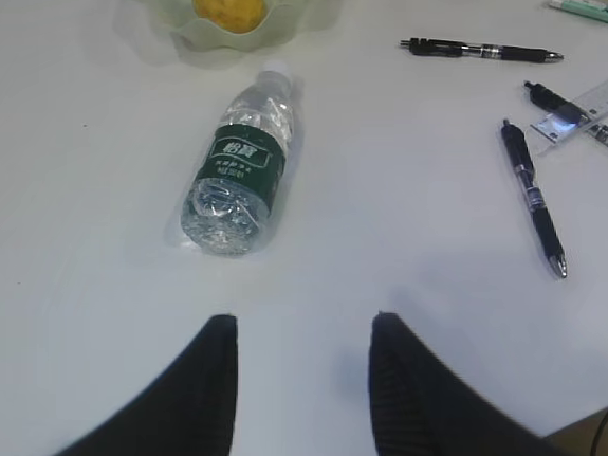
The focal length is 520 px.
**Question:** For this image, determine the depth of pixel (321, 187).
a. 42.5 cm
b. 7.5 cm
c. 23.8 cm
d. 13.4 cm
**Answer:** a.

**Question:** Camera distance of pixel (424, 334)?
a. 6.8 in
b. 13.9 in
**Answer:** b.

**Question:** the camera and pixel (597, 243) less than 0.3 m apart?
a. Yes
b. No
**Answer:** b.

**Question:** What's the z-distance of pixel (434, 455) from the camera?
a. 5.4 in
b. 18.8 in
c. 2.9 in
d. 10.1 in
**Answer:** c.

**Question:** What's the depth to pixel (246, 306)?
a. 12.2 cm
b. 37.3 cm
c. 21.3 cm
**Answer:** b.

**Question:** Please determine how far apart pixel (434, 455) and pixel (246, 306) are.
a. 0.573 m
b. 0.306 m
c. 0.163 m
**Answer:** b.

